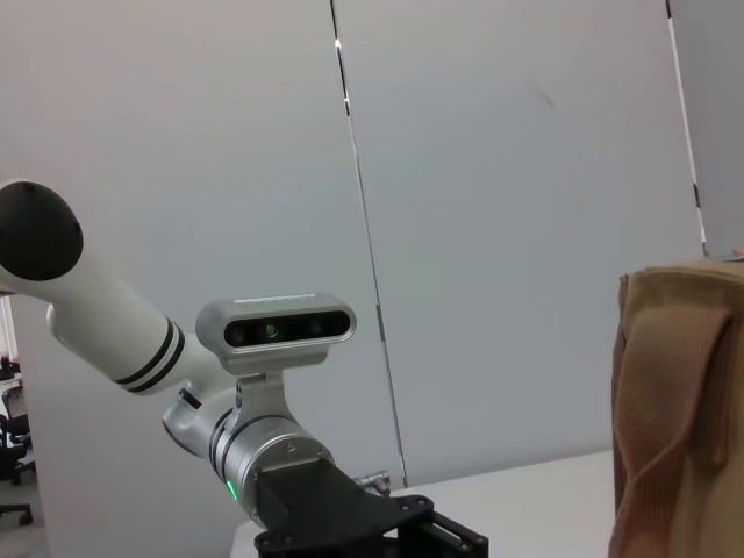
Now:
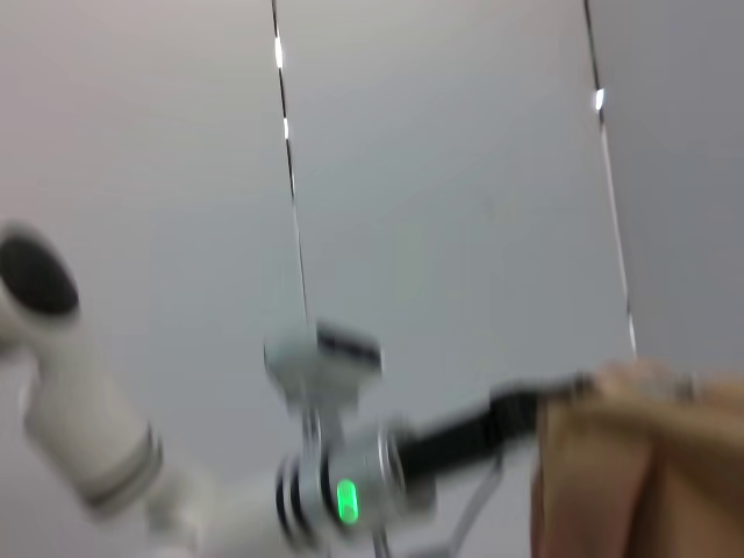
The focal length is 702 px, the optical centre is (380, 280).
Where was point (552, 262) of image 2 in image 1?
[617, 150]
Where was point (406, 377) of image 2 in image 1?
[467, 274]
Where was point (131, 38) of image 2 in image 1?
out of view
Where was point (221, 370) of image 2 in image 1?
[286, 274]
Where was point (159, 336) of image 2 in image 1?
[225, 243]
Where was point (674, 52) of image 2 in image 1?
out of view
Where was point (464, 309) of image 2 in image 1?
[525, 204]
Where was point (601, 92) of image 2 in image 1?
out of view
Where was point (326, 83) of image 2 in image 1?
out of view
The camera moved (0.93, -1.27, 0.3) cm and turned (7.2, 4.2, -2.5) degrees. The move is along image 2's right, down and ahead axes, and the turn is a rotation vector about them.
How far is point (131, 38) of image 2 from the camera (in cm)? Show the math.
Same point in image 1: out of view, so can't triangulate
Estimated depth ~ 81.4 cm
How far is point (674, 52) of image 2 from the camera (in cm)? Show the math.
Same point in image 1: out of view, so can't triangulate
Estimated depth ~ 77.7 cm
